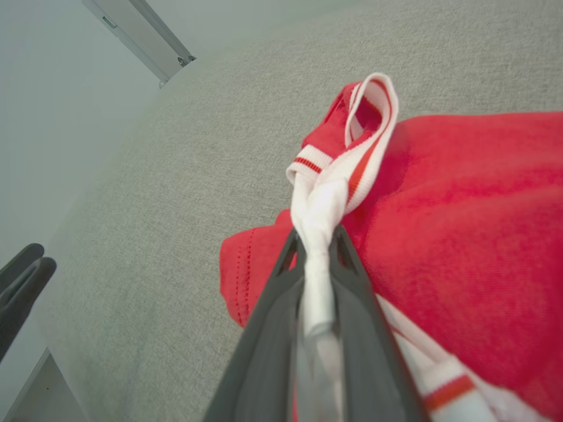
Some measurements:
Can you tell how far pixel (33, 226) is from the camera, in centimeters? 78.6 centimeters.
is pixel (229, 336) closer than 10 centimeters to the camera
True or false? False.
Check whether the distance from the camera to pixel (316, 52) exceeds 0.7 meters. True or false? False.
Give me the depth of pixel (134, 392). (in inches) 8.2 inches.
